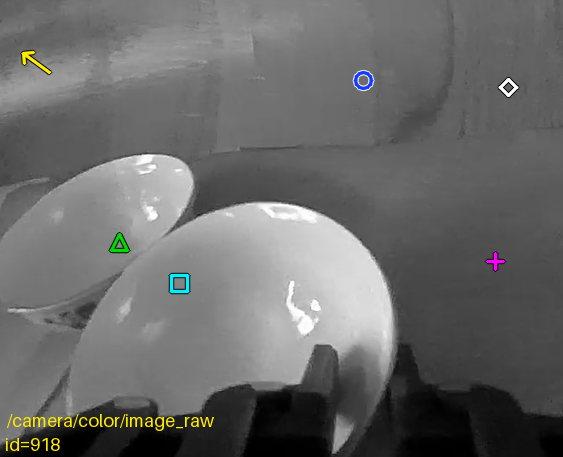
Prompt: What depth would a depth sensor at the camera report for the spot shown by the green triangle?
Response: 10.4 inches

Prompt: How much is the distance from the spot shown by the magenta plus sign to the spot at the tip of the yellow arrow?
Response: 13.5 inches

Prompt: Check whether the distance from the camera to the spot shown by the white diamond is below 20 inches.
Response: yes

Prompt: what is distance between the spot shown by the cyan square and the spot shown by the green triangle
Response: 3.7 inches

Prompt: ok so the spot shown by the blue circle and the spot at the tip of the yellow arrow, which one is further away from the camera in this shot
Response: the spot at the tip of the yellow arrow

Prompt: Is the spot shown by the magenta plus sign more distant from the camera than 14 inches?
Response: no

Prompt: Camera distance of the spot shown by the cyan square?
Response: 7.1 inches

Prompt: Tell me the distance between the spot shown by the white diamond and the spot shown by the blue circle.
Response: 2.9 inches

